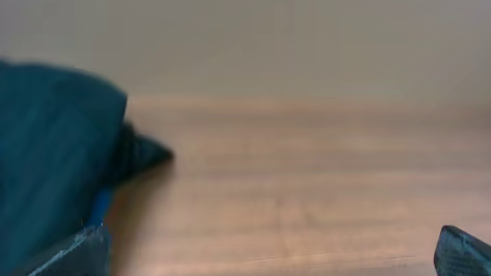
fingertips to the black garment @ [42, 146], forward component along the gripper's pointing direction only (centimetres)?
17.6 cm

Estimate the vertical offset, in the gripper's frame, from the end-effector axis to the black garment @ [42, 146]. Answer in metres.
0.072 m down

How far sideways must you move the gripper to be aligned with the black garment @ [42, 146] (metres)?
0.199 m to the left

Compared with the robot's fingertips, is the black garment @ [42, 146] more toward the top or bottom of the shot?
top

